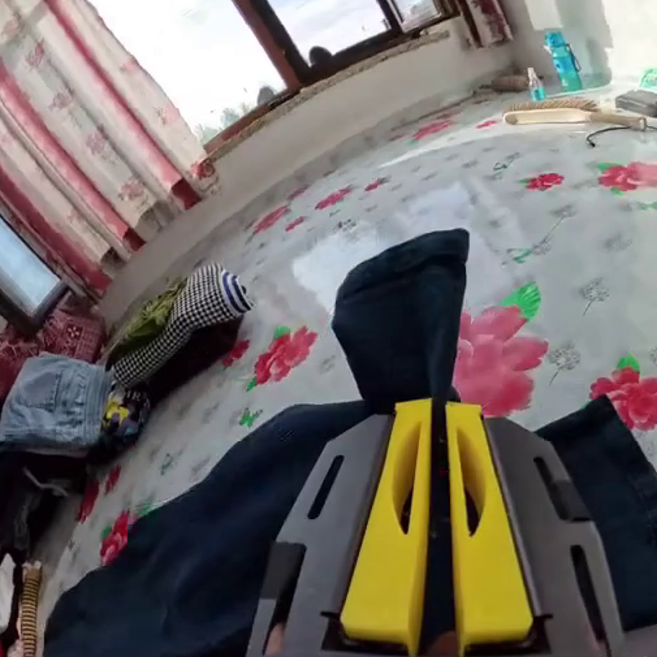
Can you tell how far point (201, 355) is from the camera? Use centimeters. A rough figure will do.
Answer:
approx. 98 centimeters
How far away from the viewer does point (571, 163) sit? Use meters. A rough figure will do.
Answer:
approx. 0.75 meters
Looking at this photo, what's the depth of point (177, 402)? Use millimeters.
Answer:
approx. 971 millimeters
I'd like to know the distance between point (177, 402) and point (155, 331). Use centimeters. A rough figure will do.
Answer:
approx. 20 centimeters
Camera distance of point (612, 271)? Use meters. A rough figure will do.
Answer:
approx. 0.44 meters
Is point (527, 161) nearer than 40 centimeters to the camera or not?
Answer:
no
